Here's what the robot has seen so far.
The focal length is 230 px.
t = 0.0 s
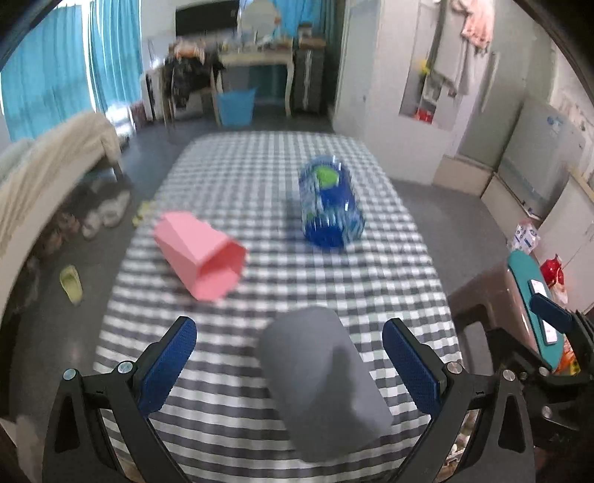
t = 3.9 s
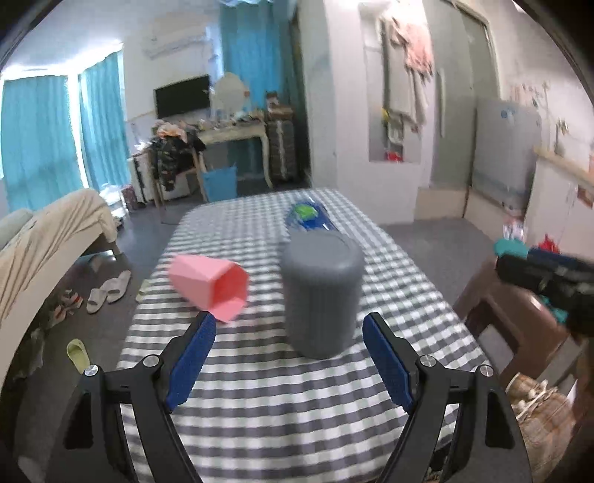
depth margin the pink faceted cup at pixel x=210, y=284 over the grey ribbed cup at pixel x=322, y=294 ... 5.6 centimetres
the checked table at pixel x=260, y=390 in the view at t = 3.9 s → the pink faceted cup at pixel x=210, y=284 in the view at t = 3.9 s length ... 10.9 centimetres
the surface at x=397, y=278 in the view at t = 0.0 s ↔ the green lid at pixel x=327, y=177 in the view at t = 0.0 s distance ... 14.1 centimetres
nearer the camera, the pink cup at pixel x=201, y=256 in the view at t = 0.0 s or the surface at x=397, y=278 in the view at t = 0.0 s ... The pink cup at pixel x=201, y=256 in the view at t = 0.0 s
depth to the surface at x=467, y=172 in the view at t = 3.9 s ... 133.6 centimetres
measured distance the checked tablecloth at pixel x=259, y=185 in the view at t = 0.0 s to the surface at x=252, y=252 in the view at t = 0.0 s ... 13.2 centimetres
